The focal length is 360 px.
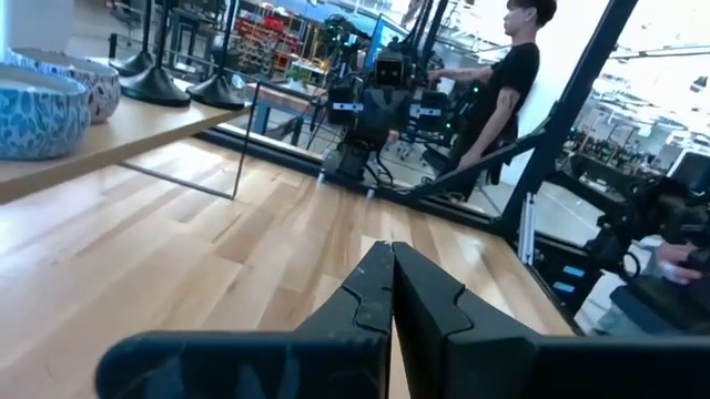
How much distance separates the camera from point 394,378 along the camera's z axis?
1.050 feet

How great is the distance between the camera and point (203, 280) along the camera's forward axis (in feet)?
1.187

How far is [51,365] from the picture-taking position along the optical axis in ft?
0.793

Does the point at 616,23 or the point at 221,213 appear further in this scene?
the point at 616,23

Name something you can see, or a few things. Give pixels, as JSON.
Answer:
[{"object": "person", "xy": [505, 78]}]

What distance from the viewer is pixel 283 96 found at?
6.335ft

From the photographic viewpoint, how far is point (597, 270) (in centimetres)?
82.3

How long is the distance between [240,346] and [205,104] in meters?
0.430

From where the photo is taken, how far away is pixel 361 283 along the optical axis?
78 millimetres

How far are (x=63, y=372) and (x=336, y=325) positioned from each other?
0.280 m

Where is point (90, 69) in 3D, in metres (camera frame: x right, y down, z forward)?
(-0.188, -0.094, 0.250)

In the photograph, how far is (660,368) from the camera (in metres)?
0.035

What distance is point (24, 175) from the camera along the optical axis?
171 millimetres

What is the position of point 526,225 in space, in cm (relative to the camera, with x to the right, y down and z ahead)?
(34.7, 4.7, 73.5)

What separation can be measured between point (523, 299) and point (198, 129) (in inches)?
19.89

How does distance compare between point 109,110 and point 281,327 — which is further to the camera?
point 281,327

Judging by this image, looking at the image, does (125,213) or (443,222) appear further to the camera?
(443,222)

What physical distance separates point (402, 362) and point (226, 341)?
13.36 inches
